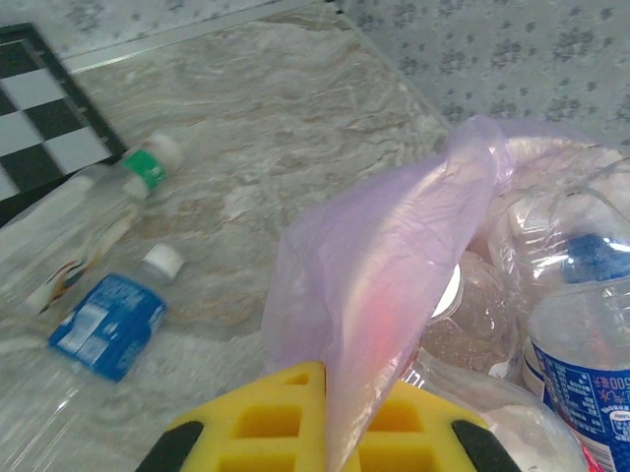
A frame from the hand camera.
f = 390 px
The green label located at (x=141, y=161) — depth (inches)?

Looks like 14.3in.

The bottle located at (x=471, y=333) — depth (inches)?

Looks like 6.6in.

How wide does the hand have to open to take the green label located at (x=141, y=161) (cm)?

It measures about 2.3cm.

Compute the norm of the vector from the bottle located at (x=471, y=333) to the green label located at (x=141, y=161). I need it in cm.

~32.7cm

